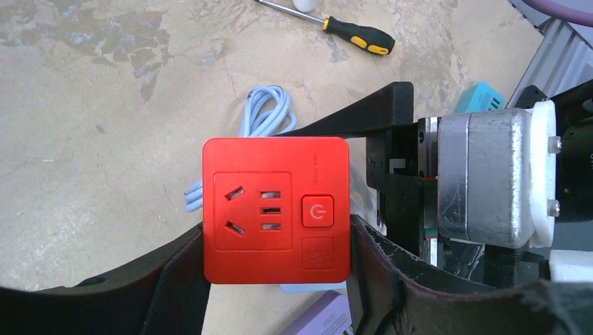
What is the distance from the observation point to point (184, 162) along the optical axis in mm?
321

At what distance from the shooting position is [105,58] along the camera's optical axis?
1.062ft

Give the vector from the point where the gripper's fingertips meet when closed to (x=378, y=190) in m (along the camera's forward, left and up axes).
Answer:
(0.061, -0.062, 0.010)

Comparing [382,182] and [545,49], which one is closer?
[382,182]

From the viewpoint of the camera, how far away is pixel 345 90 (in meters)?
0.40

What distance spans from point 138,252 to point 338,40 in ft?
1.17

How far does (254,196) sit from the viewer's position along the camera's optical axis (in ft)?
0.38

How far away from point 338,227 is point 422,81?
0.39 meters

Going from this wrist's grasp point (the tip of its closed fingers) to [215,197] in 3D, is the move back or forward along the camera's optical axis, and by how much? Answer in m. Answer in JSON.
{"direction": "back", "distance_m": 0.031}

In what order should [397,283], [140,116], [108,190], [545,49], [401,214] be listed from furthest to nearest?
[545,49]
[140,116]
[108,190]
[401,214]
[397,283]

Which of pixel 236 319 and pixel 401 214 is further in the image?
pixel 236 319

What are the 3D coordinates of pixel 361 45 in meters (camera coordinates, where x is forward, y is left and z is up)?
(0.409, -0.083, 0.171)

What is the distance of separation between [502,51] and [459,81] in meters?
0.13

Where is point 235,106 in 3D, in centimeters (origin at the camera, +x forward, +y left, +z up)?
(35.2, 7.7, 7.5)

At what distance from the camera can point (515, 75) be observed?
501 millimetres

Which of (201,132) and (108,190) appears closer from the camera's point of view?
(108,190)

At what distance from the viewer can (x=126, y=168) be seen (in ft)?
1.00

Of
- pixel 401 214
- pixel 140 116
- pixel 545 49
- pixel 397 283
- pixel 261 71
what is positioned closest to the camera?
pixel 397 283

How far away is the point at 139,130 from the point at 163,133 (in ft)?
0.08

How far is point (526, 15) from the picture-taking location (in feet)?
1.84

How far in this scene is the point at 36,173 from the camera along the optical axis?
28.1 cm

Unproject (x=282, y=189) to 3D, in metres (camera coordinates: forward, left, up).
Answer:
(0.117, 0.007, -0.008)

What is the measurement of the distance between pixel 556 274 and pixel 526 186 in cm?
2.8

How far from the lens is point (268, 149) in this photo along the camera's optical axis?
0.12m

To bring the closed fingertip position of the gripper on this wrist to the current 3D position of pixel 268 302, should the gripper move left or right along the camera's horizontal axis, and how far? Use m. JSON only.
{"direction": "left", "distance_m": 0.026}

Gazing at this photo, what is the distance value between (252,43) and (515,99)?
1.397ft

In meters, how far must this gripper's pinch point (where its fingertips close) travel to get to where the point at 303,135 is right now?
0.07
